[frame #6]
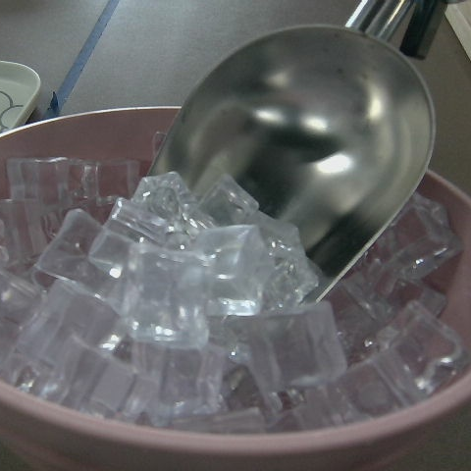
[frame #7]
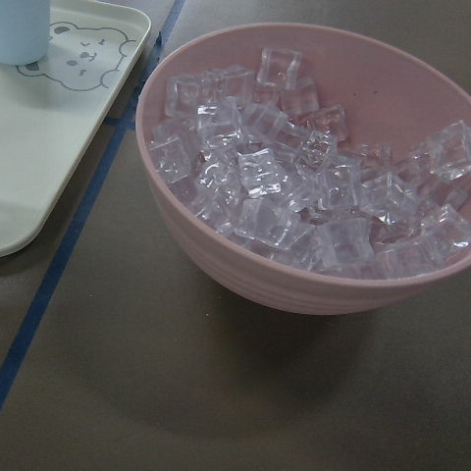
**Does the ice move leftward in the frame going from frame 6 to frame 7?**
no

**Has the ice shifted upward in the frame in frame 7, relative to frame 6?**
yes

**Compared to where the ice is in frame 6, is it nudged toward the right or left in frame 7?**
right

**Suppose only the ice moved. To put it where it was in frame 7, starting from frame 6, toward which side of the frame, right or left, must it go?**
right

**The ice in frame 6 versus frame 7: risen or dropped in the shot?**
dropped

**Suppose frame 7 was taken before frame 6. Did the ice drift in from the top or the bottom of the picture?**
the top

